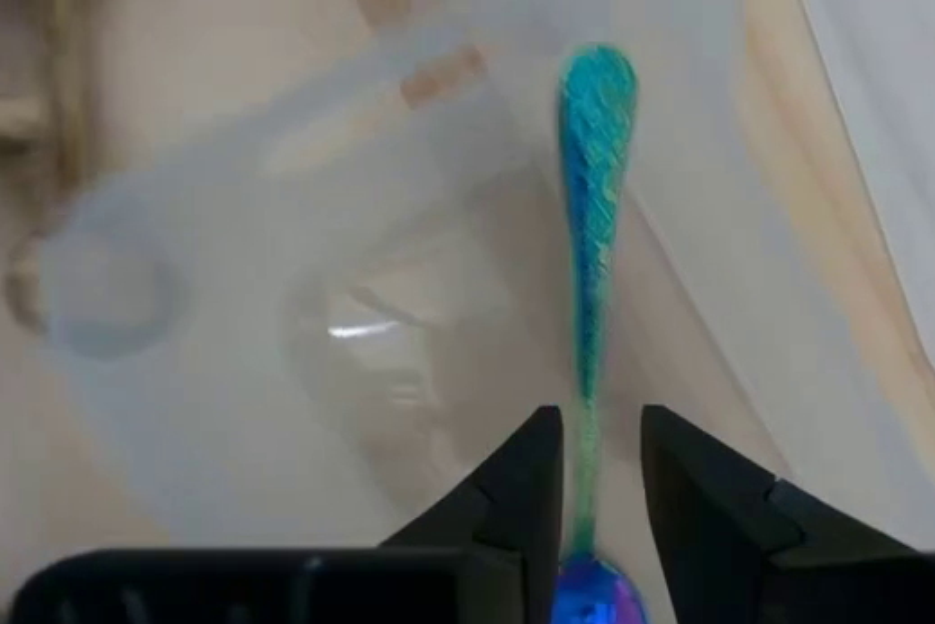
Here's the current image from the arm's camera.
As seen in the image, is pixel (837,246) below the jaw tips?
No.
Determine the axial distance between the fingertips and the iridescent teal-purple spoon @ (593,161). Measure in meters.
0.055
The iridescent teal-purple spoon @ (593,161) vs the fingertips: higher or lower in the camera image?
Higher.
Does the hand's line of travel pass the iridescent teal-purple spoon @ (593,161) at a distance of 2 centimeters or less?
No.
